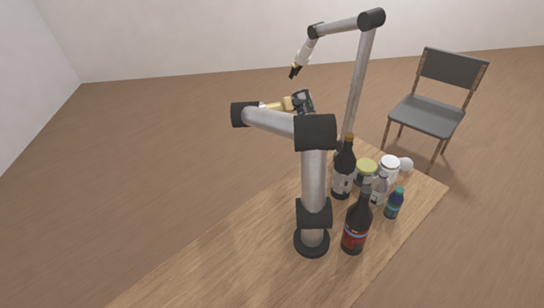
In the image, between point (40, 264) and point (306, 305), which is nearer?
point (306, 305)

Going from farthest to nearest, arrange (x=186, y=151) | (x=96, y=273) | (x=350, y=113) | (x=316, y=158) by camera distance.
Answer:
(x=186, y=151)
(x=96, y=273)
(x=350, y=113)
(x=316, y=158)

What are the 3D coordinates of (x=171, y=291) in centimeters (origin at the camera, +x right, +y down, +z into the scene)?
(-31.6, 43.3, 88.5)

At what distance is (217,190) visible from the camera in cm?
230.2

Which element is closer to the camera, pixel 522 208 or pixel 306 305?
pixel 306 305

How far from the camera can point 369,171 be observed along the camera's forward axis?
106.3 cm

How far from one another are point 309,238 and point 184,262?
1.416 feet

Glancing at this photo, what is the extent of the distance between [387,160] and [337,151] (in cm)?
20.1

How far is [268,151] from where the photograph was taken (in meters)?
2.598

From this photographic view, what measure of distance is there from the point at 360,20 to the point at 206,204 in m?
1.780

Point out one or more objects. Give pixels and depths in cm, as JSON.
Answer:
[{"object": "jar", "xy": [364, 172], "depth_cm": 106.4}, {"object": "bottle", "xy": [344, 169], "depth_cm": 97.2}, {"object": "bulb", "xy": [405, 163], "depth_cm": 113.9}]

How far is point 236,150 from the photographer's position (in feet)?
8.640

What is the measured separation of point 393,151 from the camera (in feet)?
8.157

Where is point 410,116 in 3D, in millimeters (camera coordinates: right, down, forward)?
(1035, -280, 2096)

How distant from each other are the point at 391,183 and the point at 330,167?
25.0 centimetres

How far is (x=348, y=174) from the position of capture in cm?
98.9

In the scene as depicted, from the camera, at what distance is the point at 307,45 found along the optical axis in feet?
3.718

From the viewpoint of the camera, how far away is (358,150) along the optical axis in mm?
1283
